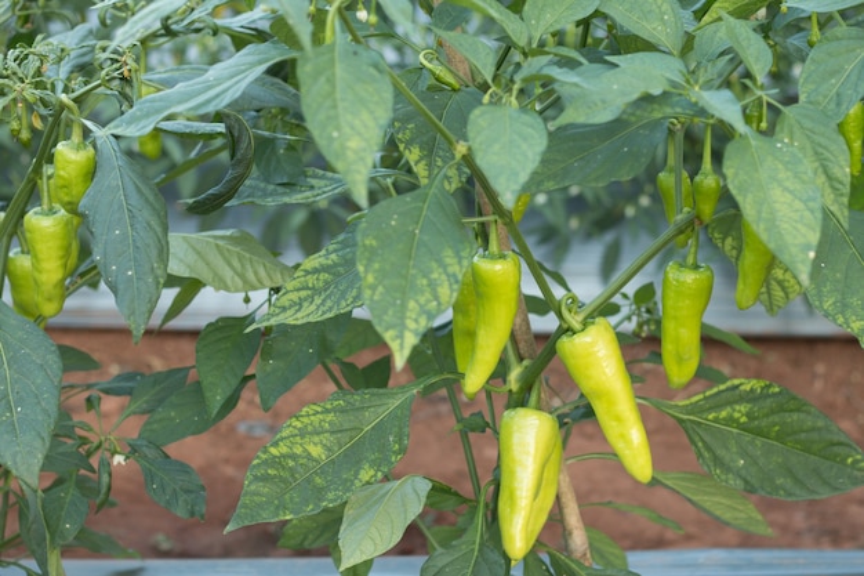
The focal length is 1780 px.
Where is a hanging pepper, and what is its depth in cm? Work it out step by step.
Location: (609, 392)
Edges: (583, 328), (646, 482)
Size in pixels = √((646 − 583)² + (482 − 328)²) = 166 px
Actual size ≈ 10.0 cm
Depth = focal length × actual size / size in pixels = 1780 × 10.0 / 166 = 107.2 cm
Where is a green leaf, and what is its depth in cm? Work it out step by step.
Location: (126, 232)
Edges: (109, 136), (140, 337)
Size in pixels = √((140 − 109)² + (337 − 136)²) = 203 px
Actual size ≈ 12.2 cm
Depth = focal length × actual size / size in pixels = 1780 × 12.2 / 203 = 107.0 cm
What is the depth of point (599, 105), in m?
0.919
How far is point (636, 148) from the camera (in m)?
1.050
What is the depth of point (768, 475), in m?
1.145
